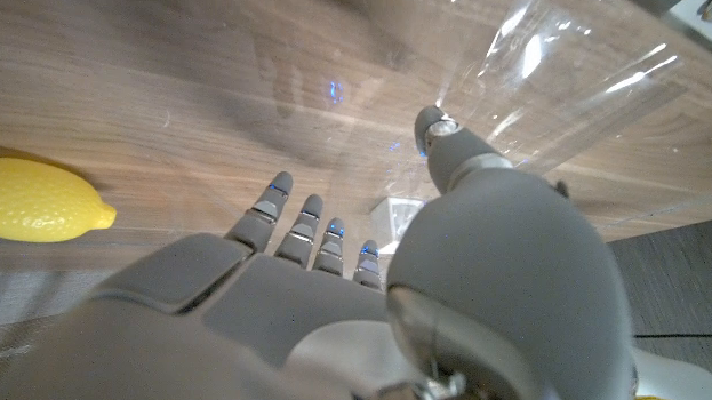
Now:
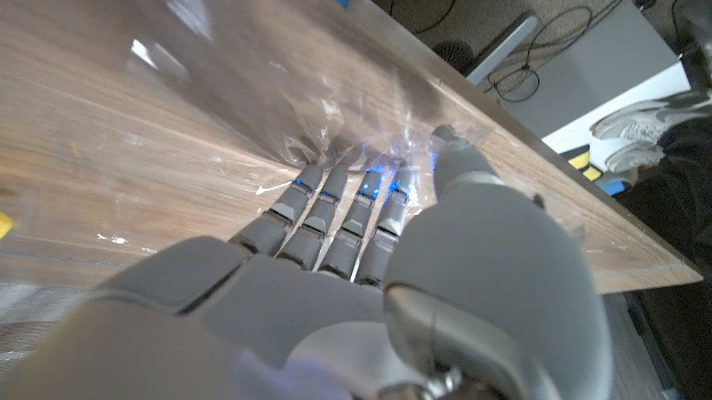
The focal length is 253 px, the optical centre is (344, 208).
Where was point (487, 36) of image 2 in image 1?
out of view
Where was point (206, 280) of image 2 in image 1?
on the gripper
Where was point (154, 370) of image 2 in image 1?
on the gripper
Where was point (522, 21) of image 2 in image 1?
out of view
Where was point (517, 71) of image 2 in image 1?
out of view
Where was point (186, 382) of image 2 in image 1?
on the gripper
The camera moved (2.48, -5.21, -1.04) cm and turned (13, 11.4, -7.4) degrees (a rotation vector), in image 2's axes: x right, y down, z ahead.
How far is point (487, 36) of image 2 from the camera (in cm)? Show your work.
Same point in image 1: out of view, so can't triangulate
Estimated depth: about 67.5 cm
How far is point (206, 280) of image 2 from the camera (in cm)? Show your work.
Same point in image 1: it moves with the camera, so can't triangulate
Estimated depth: about 6.2 cm
